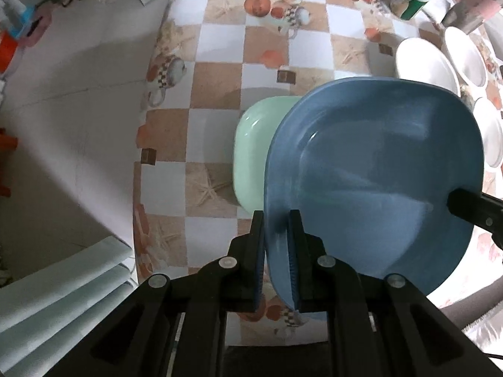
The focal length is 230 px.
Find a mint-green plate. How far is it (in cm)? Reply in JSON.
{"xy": [258, 123], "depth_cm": 25.8}
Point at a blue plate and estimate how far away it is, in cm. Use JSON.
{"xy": [370, 157], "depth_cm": 13.4}
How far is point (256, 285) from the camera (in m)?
0.072
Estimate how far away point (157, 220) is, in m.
0.250
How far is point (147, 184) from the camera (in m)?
0.252
